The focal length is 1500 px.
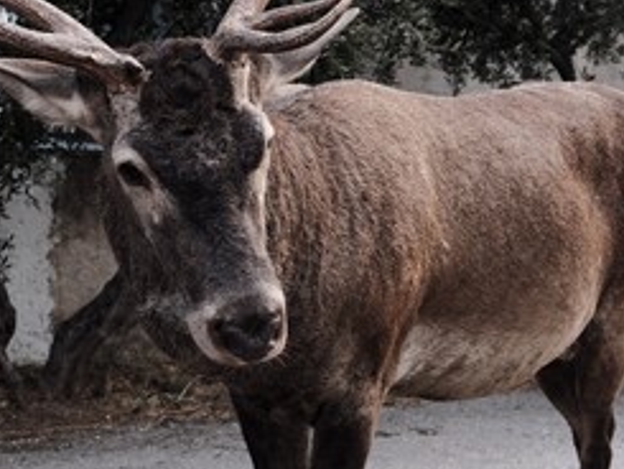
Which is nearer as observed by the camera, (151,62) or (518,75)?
(151,62)

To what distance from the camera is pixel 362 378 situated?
405 centimetres

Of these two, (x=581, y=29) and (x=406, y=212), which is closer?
(x=406, y=212)

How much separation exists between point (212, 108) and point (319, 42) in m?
0.46

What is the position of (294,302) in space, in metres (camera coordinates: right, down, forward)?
(-0.05, 0.17, 3.89)

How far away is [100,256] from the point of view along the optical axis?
9.56 meters

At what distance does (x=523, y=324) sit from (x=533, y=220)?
33 cm

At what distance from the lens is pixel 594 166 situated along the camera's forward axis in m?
5.19

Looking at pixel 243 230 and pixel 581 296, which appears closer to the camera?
pixel 243 230

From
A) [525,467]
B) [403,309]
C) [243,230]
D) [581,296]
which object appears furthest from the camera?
[525,467]

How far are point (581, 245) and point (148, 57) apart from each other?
72.9 inches

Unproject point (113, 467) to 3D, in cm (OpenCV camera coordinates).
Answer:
(-98, 115, 738)

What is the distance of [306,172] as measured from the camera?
13.3 feet

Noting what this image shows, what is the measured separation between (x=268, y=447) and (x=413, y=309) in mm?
561

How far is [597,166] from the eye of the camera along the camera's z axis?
520cm

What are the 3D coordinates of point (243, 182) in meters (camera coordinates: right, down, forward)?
(-0.16, -0.12, 3.55)

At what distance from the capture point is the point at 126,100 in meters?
3.66

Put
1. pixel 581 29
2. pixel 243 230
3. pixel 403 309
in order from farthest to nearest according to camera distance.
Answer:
pixel 581 29
pixel 403 309
pixel 243 230

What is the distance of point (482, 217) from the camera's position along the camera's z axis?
15.0ft

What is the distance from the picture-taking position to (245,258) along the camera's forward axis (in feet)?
11.3

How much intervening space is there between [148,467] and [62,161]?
2.48 meters

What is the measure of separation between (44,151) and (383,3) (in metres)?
2.05

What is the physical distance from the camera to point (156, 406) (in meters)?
8.93
